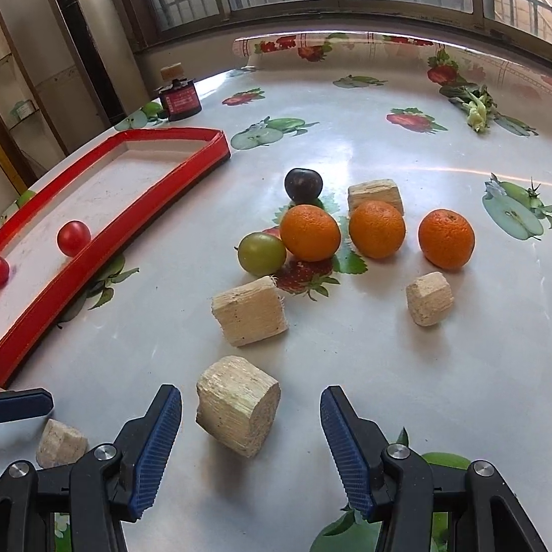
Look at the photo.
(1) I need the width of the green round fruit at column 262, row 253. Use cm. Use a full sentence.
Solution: The green round fruit at column 262, row 253 is roughly 2.7 centimeters across.
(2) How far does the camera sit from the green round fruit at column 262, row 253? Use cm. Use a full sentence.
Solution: The green round fruit at column 262, row 253 appears at a camera distance of 17.2 centimeters.
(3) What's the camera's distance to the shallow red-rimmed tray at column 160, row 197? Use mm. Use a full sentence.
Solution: The estimated depth of the shallow red-rimmed tray at column 160, row 197 from the camera is 235 millimeters.
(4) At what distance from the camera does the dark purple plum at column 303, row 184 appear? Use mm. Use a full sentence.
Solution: In camera coordinates, the dark purple plum at column 303, row 184 has a depth of 204 millimeters.
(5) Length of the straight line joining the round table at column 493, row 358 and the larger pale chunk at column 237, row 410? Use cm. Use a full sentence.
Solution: The distance from the round table at column 493, row 358 to the larger pale chunk at column 237, row 410 is 13.3 centimeters.
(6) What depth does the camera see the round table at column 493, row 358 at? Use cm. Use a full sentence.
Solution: Looking through the camera, the round table at column 493, row 358 is about 12.5 centimeters away.
